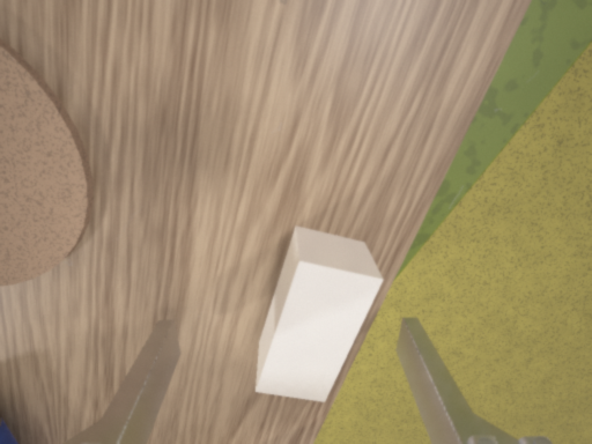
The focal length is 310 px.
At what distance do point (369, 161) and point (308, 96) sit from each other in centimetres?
3.1

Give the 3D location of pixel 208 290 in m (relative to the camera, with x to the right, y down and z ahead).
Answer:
(-0.037, 0.029, 0.133)

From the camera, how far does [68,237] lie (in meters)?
0.115

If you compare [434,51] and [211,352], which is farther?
[211,352]

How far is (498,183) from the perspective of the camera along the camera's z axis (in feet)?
2.623

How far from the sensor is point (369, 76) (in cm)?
10.1

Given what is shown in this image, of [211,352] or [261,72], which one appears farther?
[211,352]

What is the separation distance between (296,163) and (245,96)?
0.028m

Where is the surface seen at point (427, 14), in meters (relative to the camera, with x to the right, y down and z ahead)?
(0.039, -0.062, 0.094)

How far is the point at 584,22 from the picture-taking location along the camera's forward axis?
0.318ft

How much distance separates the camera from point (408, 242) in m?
0.127

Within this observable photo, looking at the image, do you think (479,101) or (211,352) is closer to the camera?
(479,101)

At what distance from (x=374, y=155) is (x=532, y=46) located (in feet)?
0.191

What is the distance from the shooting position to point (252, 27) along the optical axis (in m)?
0.093

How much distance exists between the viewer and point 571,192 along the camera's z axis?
2.691 ft

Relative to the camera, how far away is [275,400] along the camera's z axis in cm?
16.4

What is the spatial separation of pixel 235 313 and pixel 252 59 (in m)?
0.101
